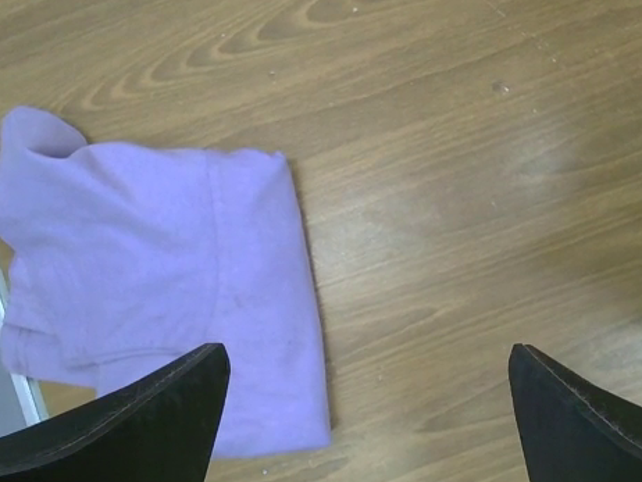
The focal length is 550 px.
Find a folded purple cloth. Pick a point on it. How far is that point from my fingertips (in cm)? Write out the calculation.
Where the fingertips would meet: pixel (366, 356), depth ≈ 14.9 cm
Folded purple cloth: pixel (150, 281), depth ≈ 33.3 cm
Forward = object depth - fingertip depth = 33.3 - 14.9 = 18.4 cm
Right of the fingertips ≈ -14.1 cm
Down from the fingertips ≈ -2.2 cm
Straight-line distance = √(forward² + right² + down²) = √(18.4² + (-14.1)² + (-2.2)²) = 23.3 cm
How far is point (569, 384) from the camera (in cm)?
11.0
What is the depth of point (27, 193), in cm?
32.2
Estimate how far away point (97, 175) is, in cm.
31.5
